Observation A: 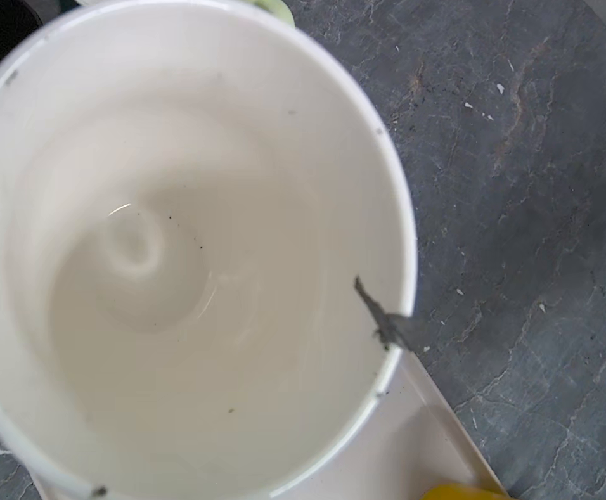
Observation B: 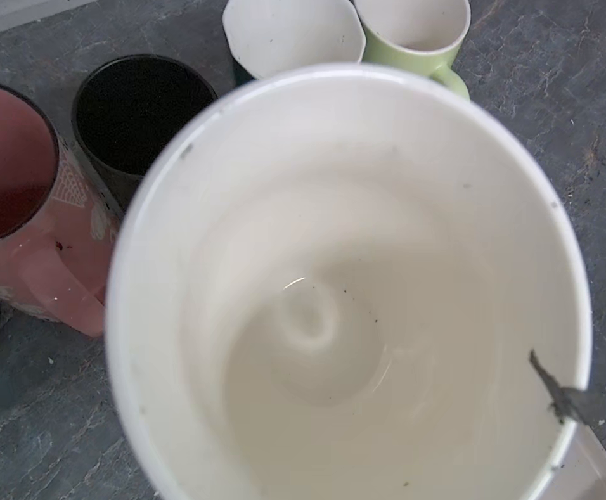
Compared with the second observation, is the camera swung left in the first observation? no
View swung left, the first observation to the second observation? yes
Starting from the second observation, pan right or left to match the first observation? right
